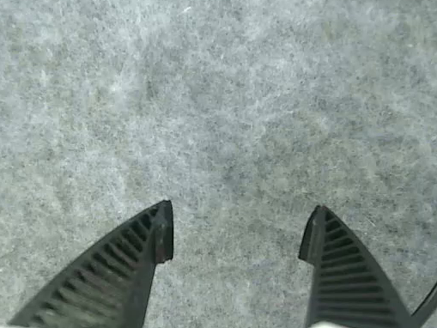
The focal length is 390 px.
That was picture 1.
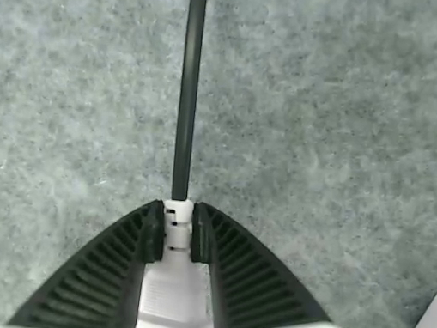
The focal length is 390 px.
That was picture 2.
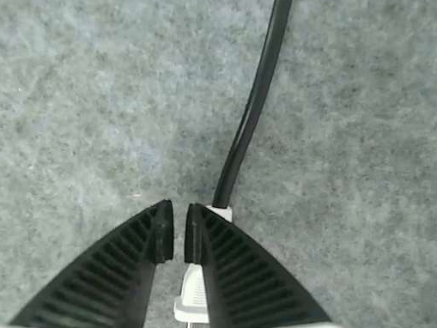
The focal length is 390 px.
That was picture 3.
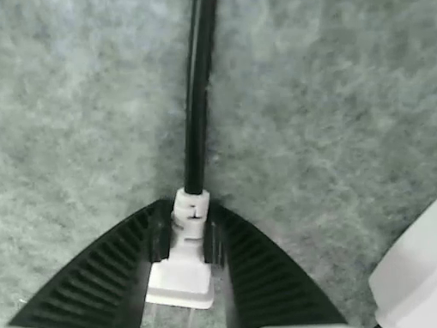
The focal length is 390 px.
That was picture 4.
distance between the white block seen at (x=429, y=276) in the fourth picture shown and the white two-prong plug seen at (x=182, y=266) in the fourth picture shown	7cm
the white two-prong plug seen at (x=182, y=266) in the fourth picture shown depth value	12cm
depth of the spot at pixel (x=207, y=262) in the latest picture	12cm
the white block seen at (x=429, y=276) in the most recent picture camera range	11cm
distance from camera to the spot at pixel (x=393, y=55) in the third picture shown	14cm
